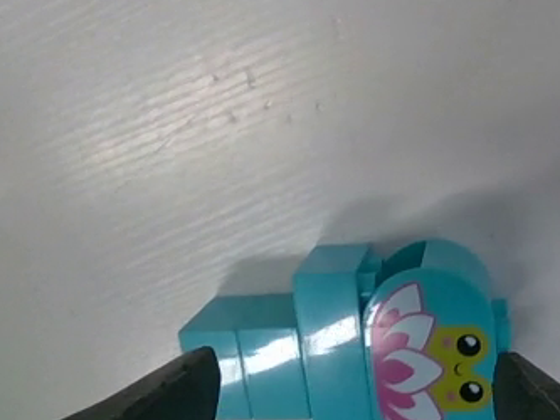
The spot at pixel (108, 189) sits 23.6 cm from the camera.
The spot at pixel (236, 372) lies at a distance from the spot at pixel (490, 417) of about 7.9 cm.
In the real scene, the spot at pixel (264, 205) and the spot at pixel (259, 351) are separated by 5.0 cm, point to point.
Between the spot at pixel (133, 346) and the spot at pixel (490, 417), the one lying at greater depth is the spot at pixel (133, 346).
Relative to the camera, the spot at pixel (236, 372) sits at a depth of 20.3 cm.
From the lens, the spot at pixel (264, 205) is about 22.2 cm away.
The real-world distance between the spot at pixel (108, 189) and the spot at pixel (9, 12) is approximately 6.2 cm.
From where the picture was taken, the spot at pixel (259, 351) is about 20.0 cm away.
